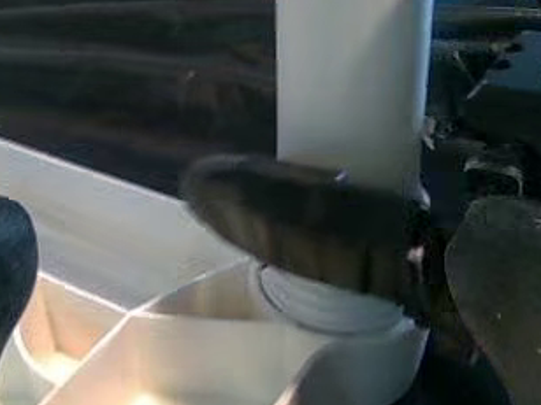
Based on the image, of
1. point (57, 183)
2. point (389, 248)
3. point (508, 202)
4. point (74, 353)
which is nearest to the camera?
point (508, 202)

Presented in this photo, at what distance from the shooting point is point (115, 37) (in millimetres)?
425

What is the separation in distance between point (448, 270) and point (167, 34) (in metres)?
0.35

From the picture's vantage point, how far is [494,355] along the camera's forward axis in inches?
3.71

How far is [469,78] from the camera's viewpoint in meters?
0.18

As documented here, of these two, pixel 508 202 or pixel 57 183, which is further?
pixel 57 183

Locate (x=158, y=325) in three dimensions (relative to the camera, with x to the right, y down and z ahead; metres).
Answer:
(-0.032, 0.035, 0.203)

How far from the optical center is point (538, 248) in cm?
8.5

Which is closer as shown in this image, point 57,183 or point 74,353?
point 74,353

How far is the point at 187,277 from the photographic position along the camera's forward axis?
24.1 centimetres

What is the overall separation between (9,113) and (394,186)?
0.23m

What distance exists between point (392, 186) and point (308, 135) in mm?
26

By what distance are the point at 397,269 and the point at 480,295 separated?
0.08m

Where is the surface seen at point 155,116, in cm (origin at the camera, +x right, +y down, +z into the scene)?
(-5.6, -4.2, 34.5)

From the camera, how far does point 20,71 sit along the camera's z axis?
0.39 meters

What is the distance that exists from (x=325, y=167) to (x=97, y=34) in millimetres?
289

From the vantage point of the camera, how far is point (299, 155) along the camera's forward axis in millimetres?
193

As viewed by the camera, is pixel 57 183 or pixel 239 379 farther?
pixel 57 183

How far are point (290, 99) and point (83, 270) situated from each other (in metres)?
0.11

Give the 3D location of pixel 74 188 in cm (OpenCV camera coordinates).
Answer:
(-7.3, -0.5, 26.1)

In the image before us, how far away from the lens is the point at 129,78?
1.249 ft

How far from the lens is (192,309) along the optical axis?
0.21 meters

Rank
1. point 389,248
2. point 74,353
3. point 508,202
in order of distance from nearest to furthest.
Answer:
1. point 508,202
2. point 389,248
3. point 74,353
